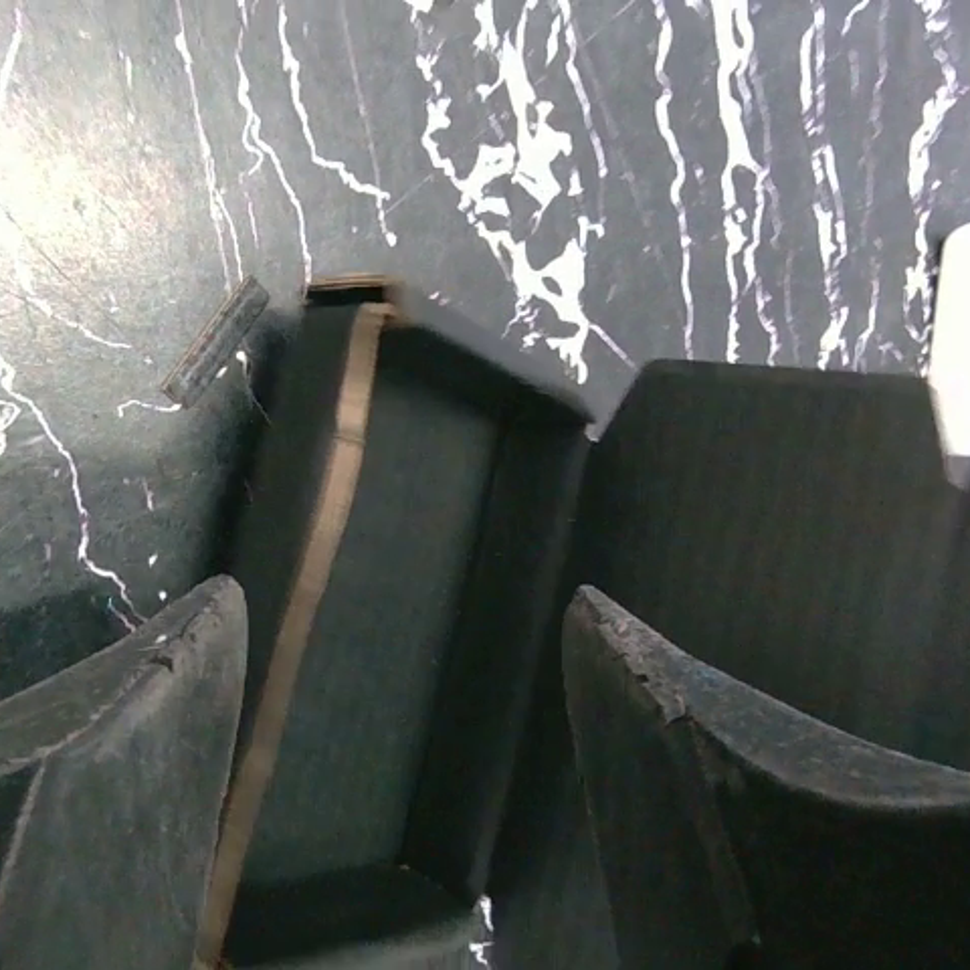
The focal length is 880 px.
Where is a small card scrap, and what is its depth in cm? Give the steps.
Pixel: (215, 338)
Opposite edges: (172, 400), (262, 286)
Apparent span = sqrt((262 - 172)**2 + (400 - 286)**2) = 145 px
Physical span ~ 3.0 cm
Distance = focal length * physical span / apparent span = 880 * 3.0 / 145 = 18.2 cm
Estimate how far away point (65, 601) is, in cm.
16.2
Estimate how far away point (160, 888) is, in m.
0.102
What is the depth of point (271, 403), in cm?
18.5
